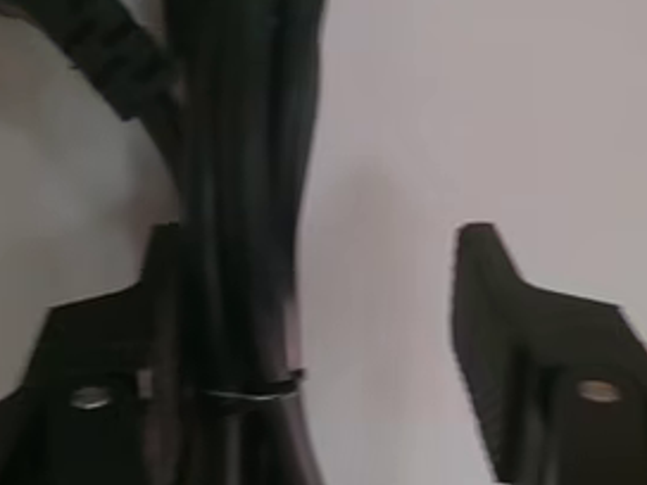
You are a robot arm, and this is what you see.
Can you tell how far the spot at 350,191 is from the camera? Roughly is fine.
19 centimeters
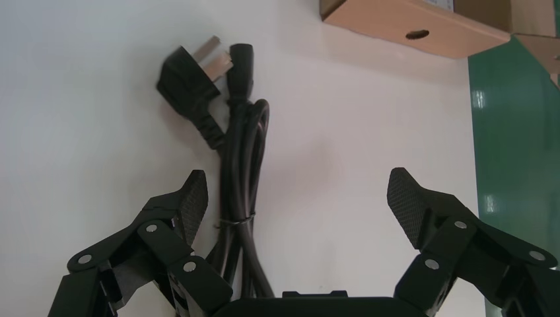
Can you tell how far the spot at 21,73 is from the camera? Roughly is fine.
14 centimeters
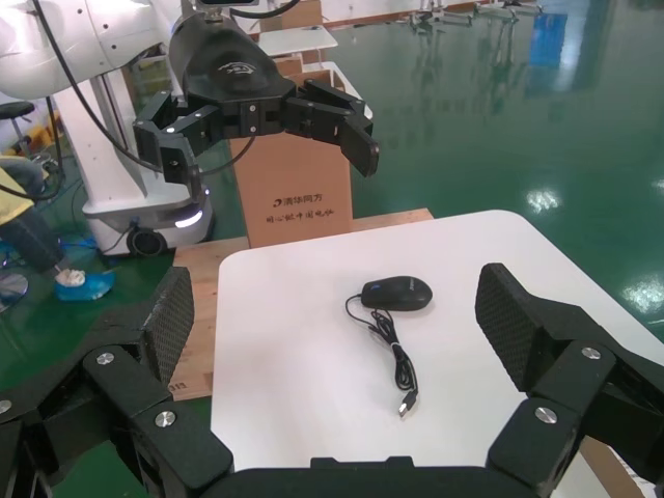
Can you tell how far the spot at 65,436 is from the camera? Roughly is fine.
9 centimeters
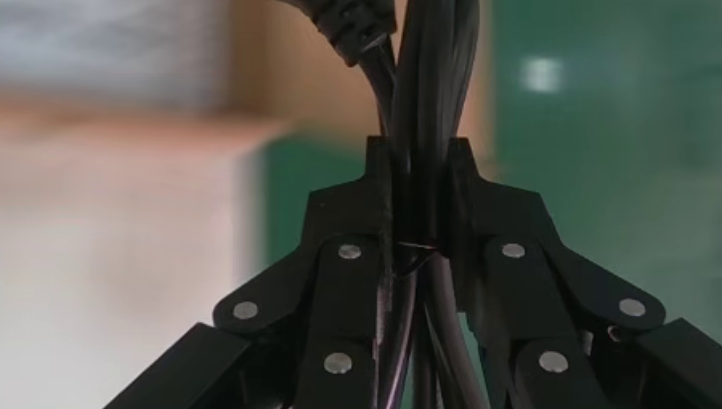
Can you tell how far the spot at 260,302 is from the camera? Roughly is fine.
10 centimeters
